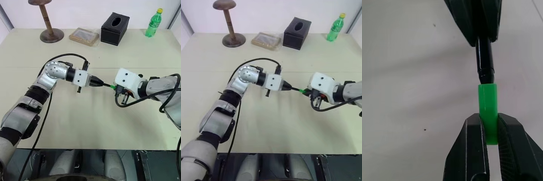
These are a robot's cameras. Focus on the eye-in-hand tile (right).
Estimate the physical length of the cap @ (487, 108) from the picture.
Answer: Around 0.034 meters, longest side.
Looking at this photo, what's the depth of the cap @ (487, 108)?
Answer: Depth: 0.095 meters.
